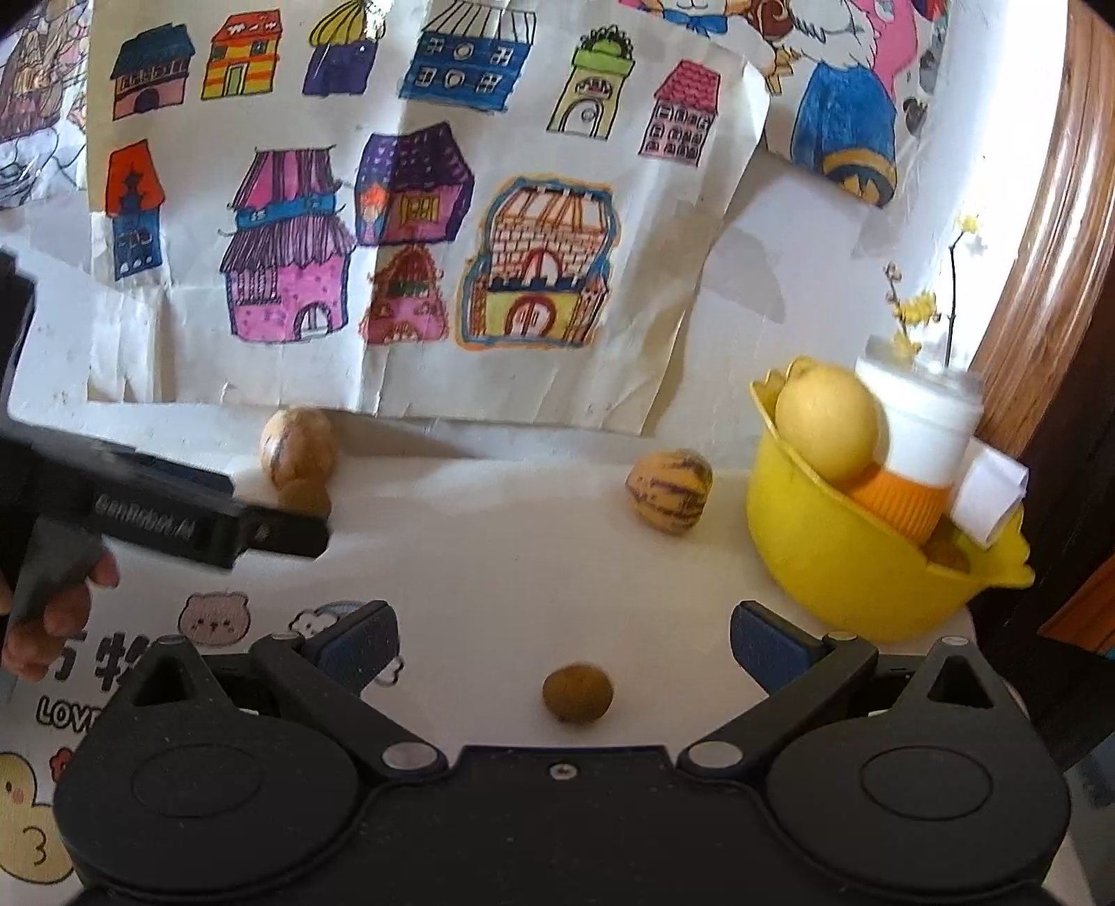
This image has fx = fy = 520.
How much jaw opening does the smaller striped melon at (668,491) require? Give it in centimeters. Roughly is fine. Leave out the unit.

5

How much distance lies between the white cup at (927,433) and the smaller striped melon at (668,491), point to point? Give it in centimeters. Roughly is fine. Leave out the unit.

15

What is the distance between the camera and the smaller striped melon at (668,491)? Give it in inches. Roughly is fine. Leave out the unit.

12

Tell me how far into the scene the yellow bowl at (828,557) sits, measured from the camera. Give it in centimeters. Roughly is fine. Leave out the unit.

24

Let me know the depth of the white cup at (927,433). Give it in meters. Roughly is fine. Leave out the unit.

0.22

